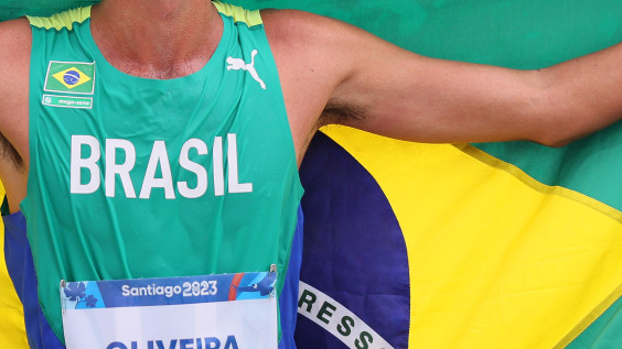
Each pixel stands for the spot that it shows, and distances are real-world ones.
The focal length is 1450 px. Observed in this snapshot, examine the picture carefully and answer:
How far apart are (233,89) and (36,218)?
18.0 inches

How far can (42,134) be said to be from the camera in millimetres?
2771

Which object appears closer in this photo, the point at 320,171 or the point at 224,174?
the point at 224,174

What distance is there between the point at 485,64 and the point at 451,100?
15.5 inches

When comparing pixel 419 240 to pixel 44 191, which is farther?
pixel 419 240

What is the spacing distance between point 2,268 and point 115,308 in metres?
0.67

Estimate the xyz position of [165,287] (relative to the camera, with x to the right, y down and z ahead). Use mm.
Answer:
(-275, 216, 2739)

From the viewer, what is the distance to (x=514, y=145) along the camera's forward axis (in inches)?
135

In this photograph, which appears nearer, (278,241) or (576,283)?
(278,241)

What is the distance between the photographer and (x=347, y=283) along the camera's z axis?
3.44 meters

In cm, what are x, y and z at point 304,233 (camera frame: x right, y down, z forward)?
(-1, 14, 346)

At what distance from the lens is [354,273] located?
11.3 feet

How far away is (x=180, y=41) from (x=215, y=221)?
37cm

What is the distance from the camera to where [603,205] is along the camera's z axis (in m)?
3.41

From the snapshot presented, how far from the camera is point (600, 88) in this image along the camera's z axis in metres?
3.22

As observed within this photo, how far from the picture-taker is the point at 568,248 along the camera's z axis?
3437 mm

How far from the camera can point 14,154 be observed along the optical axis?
9.50 feet

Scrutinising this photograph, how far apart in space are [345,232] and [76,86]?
2.94 ft

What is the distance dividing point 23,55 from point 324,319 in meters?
1.02

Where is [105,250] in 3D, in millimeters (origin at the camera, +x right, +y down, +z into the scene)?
(-394, 146, 2758)

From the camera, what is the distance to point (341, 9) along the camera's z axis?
342 centimetres
